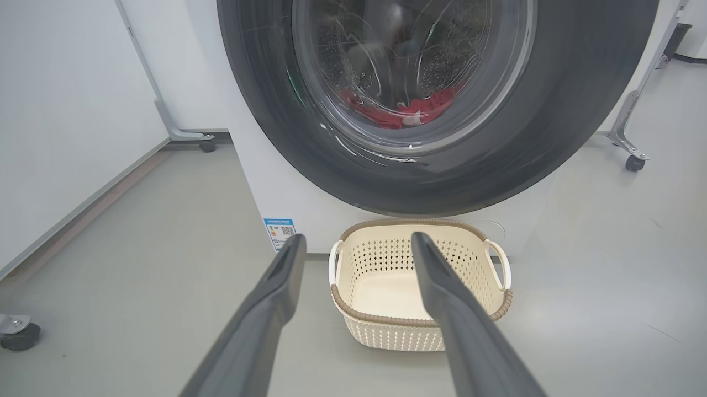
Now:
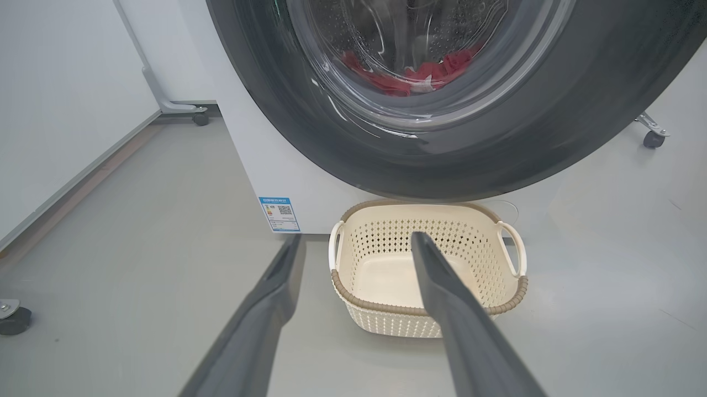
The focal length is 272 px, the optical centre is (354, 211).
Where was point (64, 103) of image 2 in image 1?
[82, 130]
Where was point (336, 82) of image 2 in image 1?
[336, 116]
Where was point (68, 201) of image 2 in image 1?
[78, 222]
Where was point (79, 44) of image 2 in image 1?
[98, 77]
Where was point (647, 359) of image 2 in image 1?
[634, 370]
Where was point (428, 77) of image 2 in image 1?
[418, 112]
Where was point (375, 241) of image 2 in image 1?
[373, 260]
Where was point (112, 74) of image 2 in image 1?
[128, 104]
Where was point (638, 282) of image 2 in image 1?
[624, 297]
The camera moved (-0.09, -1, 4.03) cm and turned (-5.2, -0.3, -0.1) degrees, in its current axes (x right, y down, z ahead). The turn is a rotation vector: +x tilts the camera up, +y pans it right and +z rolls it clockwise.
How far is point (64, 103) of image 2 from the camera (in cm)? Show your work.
In image 1: (82, 130)
Lens distortion: too large to triangulate
Depth by eye ~ 71.6 cm
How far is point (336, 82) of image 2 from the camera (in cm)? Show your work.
In image 1: (336, 116)
Lens distortion: small
Corrected for the turn = (336, 116) rotated by (5.2, 0.3, 0.1) degrees = (337, 87)
Shift in y = 87 - 82 = 5 px, too small to triangulate
Depth by eye ~ 40.4 cm
